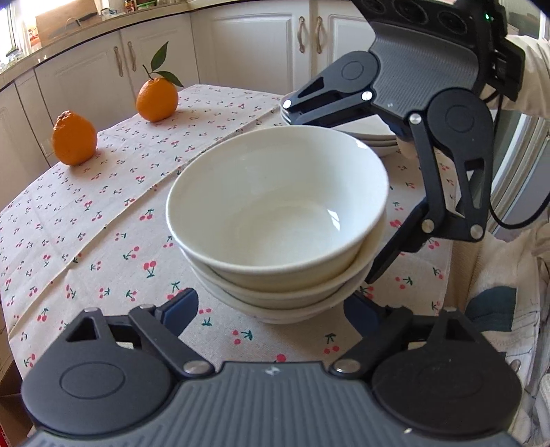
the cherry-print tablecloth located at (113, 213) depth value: 24.4 centimetres
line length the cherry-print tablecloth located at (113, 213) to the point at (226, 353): 19.9 centimetres
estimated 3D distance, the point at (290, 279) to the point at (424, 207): 8.5 centimetres
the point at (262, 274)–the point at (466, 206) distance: 10.8 centimetres
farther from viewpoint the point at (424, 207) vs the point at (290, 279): The point at (424, 207)
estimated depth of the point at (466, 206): 10.3 centimetres
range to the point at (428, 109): 11.9 centimetres
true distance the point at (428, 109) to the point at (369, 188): 6.9 centimetres
